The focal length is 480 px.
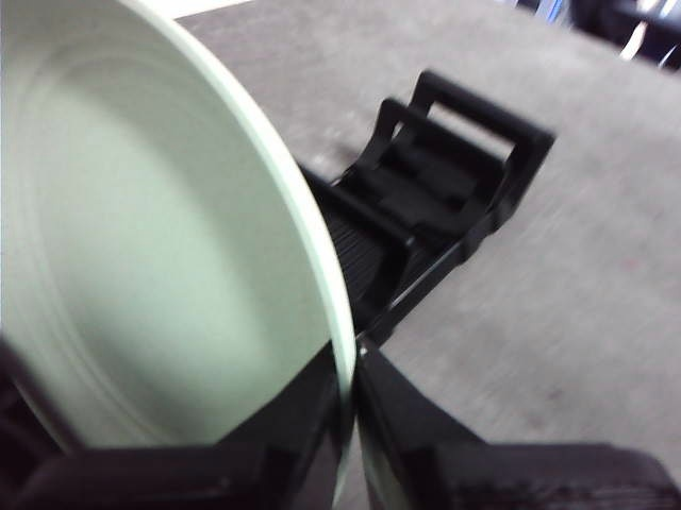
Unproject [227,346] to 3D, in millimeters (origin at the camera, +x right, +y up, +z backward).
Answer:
(-39, -29, -155)

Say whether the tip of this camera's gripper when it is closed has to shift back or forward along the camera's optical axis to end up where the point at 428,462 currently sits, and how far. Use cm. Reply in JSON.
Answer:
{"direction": "back", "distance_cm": 7.4}

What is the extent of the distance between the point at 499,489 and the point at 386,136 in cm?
34.7

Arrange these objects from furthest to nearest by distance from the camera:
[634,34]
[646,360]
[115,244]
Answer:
[634,34] > [646,360] > [115,244]

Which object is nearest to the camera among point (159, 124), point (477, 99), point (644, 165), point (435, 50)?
point (159, 124)

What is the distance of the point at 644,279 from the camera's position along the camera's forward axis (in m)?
0.38

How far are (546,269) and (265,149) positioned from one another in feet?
1.05

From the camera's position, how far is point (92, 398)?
19.2 cm

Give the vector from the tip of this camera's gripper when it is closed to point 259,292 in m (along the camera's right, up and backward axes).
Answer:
(-0.027, 0.016, -0.012)

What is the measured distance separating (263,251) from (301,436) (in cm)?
6.6

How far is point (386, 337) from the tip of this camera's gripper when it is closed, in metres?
0.18

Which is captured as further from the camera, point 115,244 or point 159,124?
point 115,244

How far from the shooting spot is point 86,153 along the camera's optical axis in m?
0.16

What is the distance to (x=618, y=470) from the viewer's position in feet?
0.18

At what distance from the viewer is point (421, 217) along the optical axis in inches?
14.39

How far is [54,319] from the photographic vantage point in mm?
191

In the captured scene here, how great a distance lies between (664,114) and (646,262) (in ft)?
0.98

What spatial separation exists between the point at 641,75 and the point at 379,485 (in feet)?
2.45

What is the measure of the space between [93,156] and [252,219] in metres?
0.06

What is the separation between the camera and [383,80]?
539mm

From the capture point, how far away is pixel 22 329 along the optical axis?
19.3cm

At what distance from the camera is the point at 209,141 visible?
0.438 feet

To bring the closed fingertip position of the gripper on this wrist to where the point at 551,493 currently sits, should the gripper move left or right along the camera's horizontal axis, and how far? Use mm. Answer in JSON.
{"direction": "right", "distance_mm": 22}

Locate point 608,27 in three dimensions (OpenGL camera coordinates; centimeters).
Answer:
(67.8, 60.0, -126.7)

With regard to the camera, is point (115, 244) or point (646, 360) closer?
point (115, 244)

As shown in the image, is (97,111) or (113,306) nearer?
(97,111)

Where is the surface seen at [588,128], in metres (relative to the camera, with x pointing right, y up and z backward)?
(0.265, 0.141, -0.536)
